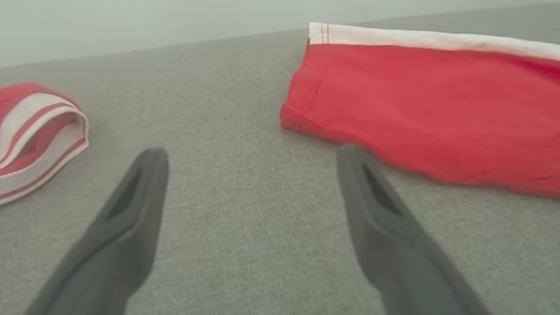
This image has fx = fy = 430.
point (282, 133) z distance from camera: 32.0 cm.
nearer of point (411, 110) and point (20, 30): Point (411, 110).
Euclidean point (20, 30)–point (293, 283): 54.4 cm.
point (293, 283) distance from lens: 23.2 cm.
measured depth of point (90, 153): 30.1 cm.
point (21, 39) depth value: 56.6 cm.
